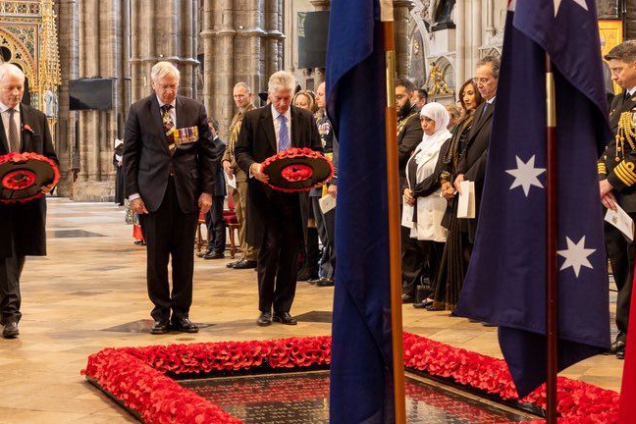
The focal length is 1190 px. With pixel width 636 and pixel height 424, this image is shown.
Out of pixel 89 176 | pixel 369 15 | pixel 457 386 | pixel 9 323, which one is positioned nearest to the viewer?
pixel 369 15

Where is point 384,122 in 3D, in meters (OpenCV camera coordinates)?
(0.20, -0.28, 3.68)

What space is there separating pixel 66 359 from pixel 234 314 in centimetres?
213

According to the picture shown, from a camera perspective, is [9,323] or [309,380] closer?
[309,380]

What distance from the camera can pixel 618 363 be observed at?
6.98 metres

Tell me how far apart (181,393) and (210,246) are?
9.04m

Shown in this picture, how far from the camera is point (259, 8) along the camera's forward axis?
18.5 metres

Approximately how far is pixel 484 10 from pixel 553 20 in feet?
70.3

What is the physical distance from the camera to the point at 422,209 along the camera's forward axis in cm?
936

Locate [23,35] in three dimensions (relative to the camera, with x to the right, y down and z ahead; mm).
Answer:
(-6834, -4084, 27733)

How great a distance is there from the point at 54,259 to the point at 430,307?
6.05 metres

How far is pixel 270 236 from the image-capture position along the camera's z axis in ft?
28.0

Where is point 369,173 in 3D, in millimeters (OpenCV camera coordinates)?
(157, -118, 3643)

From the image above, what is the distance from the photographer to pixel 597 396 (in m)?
5.35

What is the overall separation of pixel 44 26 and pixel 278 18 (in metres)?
10.6

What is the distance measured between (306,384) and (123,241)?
1046 cm

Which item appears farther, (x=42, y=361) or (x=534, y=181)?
(x=42, y=361)

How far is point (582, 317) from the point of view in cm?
376

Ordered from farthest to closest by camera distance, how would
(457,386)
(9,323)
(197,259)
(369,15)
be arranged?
(197,259), (9,323), (457,386), (369,15)

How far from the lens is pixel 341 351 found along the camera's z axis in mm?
3654

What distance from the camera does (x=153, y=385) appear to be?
5.64 metres

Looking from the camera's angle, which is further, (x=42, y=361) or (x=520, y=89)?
(x=42, y=361)

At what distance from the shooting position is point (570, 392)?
552cm
